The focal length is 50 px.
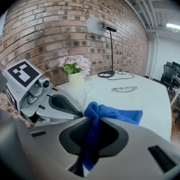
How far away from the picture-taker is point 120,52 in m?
0.566

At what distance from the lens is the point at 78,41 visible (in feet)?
1.051

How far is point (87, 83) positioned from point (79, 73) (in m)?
0.080

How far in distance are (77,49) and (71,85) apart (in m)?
0.286

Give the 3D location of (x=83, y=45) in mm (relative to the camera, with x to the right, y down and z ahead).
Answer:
(-60, -358, 356)

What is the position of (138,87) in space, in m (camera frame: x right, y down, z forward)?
(0.290, -0.018, 0.246)

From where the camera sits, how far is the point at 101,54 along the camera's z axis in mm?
462

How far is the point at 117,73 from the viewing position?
1.564 ft

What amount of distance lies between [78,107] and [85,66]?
0.241m

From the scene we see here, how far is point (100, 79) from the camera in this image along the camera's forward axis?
15.64 inches

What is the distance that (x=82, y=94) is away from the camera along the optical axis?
25.5 centimetres

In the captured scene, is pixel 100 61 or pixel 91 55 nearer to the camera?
pixel 91 55

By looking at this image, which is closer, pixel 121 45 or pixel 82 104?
pixel 82 104

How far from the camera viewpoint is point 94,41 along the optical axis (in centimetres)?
37.6

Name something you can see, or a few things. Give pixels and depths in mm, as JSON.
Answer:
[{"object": "cloth", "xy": [99, 112], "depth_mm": 105}]

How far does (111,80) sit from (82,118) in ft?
1.096

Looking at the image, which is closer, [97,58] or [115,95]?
[115,95]

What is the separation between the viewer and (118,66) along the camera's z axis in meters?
0.660
